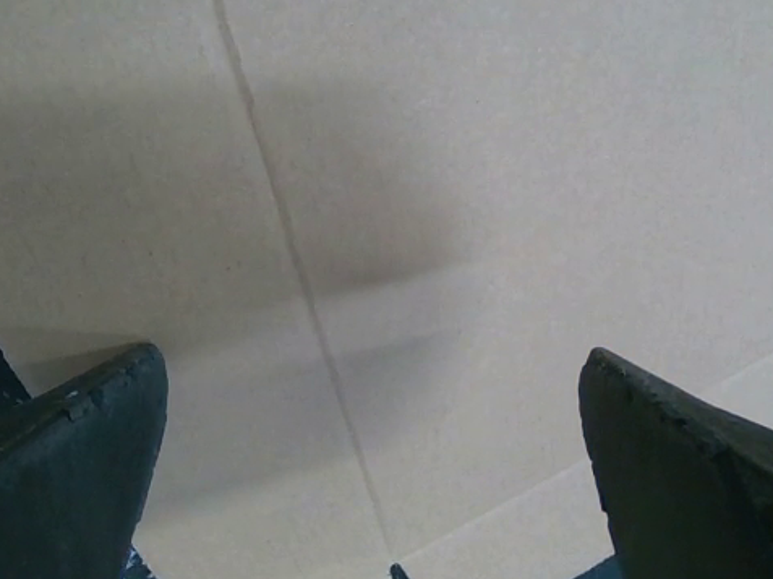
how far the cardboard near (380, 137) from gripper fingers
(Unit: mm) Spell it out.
forty-five millimetres
